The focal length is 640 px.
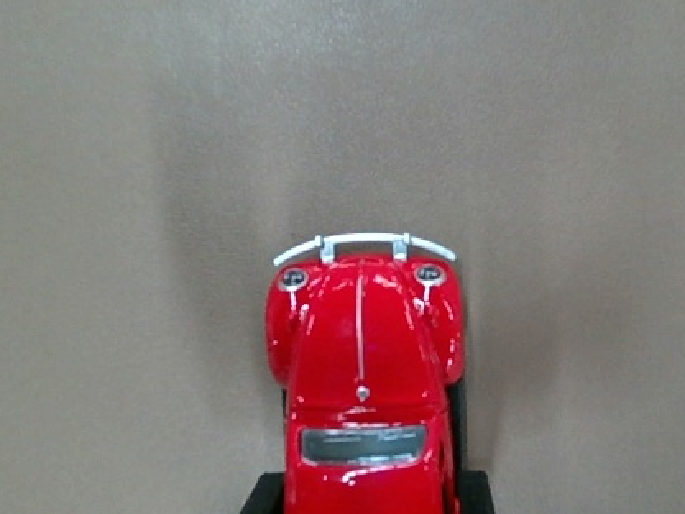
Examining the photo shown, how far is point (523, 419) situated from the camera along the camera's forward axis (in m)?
0.159

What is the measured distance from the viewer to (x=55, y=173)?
0.546ft

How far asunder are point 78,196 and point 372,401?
3.55 inches

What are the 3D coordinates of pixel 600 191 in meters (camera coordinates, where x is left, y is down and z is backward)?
(-0.064, -0.016, -0.152)

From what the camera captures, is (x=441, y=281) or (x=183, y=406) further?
(x=183, y=406)

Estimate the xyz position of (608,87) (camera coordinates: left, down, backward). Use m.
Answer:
(-0.065, -0.041, -0.149)

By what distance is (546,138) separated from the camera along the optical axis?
15.2 centimetres

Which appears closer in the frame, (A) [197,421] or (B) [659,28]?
(B) [659,28]

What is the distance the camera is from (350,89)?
15.6 centimetres

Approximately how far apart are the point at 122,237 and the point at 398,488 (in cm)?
9.2

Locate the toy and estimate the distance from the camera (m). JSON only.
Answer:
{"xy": [370, 473], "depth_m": 0.134}

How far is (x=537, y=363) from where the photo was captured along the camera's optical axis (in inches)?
6.20

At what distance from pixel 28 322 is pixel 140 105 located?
6.2 centimetres

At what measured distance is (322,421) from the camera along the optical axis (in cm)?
13.8

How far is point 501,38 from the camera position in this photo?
0.151 metres

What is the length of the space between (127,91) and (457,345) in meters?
0.101

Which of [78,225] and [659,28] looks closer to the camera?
[659,28]

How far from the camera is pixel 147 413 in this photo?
0.170 m
